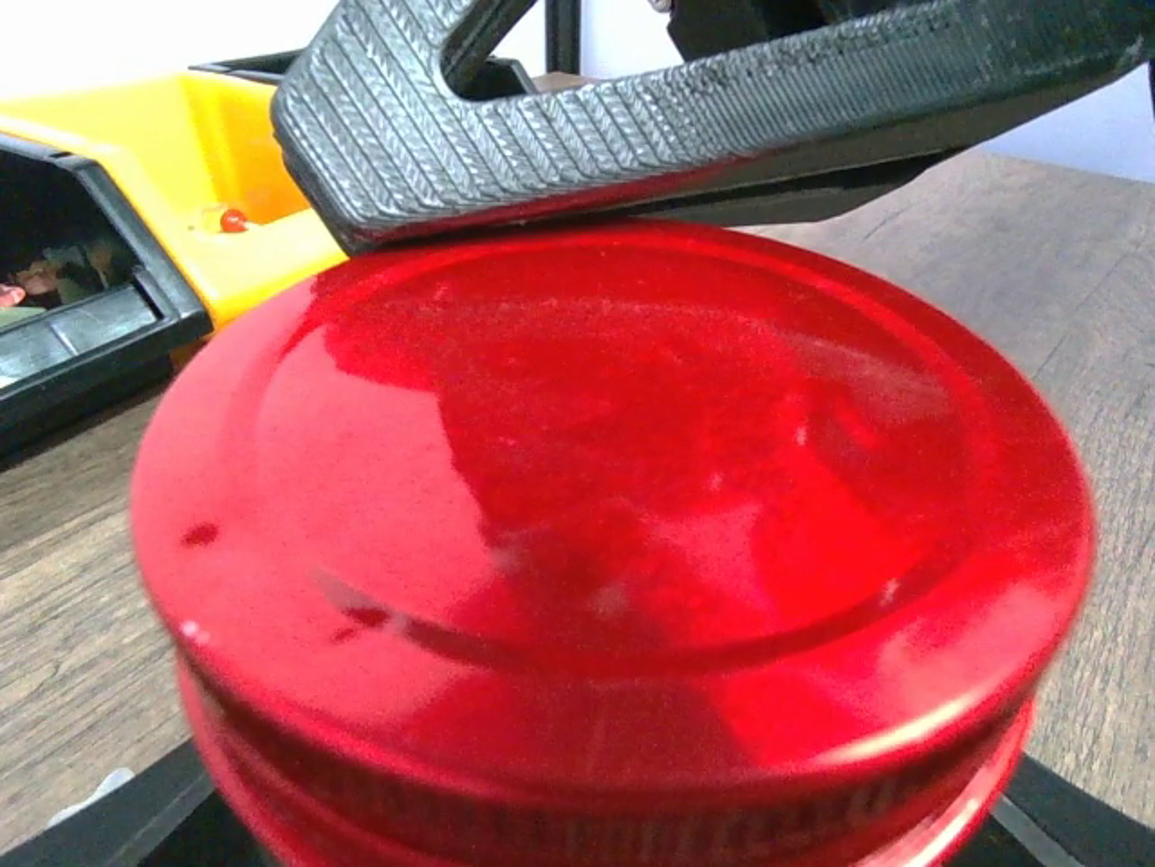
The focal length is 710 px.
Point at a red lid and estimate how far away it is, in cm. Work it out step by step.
Location: (656, 519)
Opposite edges: (138, 544), (1090, 544)
Size in the image = 1090 - 138 = 952 px
Actual size: about 6.2 cm
Distance from the camera = focal length * actual size / size in the image = 710 * 6.2 / 952 = 4.6 cm
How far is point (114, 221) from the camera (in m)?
0.24
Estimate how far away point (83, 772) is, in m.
0.15
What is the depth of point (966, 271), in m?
0.37
